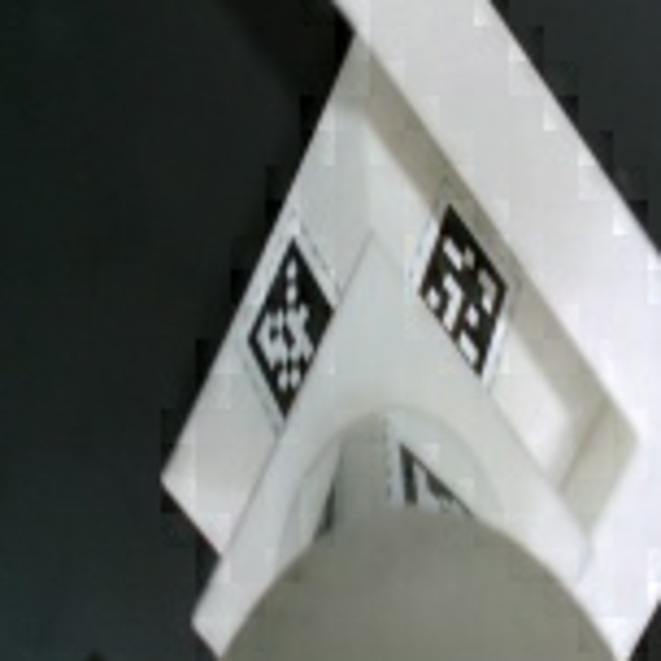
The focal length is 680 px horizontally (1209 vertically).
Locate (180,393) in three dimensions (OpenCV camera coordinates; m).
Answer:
(-0.042, 0.010, 0.197)

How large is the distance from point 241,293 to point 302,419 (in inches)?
2.64

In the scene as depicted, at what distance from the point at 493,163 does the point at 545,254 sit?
18 millimetres

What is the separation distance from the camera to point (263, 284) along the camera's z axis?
0.18 meters

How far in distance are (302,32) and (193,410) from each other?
0.210 feet

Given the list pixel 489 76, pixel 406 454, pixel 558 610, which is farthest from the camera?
pixel 489 76

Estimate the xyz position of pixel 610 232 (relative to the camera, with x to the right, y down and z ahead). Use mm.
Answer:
(66, -13, 157)

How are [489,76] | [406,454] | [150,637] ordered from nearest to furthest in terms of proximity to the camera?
[406,454] → [489,76] → [150,637]

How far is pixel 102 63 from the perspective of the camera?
0.19 metres

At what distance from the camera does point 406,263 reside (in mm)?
171

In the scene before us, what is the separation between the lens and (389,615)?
0.07 metres

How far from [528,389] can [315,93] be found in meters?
0.07

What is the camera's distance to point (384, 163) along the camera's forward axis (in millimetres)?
171

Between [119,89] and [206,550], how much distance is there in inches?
2.99

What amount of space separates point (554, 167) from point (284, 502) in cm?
7.6

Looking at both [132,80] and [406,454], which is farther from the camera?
[132,80]

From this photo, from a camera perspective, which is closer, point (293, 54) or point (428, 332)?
point (428, 332)

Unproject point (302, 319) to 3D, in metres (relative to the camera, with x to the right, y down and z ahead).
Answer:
(-0.007, -0.002, 0.173)

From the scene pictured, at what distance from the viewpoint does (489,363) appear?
0.17 meters

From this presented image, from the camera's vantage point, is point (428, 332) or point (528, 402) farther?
point (528, 402)

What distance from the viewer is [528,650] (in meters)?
0.06

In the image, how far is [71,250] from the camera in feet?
0.63

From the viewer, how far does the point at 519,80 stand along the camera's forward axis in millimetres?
154
